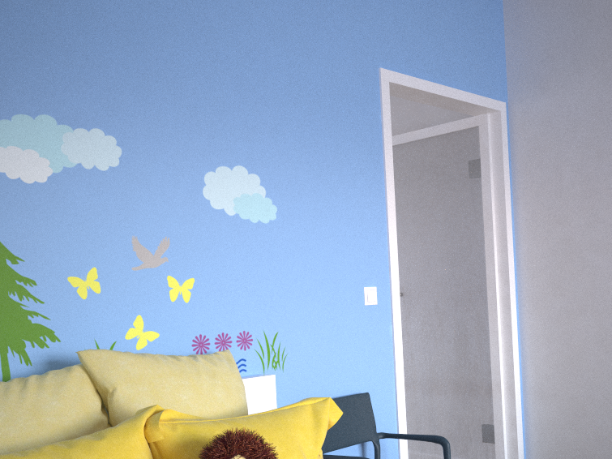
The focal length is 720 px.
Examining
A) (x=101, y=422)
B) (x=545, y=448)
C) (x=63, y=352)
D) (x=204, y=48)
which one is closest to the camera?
(x=101, y=422)

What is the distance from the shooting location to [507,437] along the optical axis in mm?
3867

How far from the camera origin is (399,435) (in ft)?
9.67

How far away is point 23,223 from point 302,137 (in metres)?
1.21

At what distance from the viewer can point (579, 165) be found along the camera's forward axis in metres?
3.73

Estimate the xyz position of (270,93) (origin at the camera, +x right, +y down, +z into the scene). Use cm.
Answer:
(-14, -53, 292)

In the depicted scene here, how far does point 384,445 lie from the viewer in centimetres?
313

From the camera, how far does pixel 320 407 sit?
2.13 metres

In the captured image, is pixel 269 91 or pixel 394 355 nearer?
pixel 269 91

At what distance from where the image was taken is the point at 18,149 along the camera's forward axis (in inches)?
87.7

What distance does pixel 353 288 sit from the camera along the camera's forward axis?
3110mm

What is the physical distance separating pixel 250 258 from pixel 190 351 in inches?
17.2

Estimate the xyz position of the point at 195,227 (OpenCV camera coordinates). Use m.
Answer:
(-0.39, -0.01, 2.61)

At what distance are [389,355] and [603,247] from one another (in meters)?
1.30

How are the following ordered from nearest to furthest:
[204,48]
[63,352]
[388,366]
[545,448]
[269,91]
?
[63,352]
[204,48]
[269,91]
[388,366]
[545,448]

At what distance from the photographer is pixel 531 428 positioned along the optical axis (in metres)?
3.86

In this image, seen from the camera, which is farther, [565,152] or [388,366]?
[565,152]

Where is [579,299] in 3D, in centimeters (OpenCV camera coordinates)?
(143, 36, 369)

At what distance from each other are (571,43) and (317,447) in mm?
2773

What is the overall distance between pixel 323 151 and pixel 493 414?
188 centimetres

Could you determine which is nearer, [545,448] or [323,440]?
[323,440]

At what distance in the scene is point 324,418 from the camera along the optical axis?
209cm

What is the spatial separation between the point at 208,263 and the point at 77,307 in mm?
519
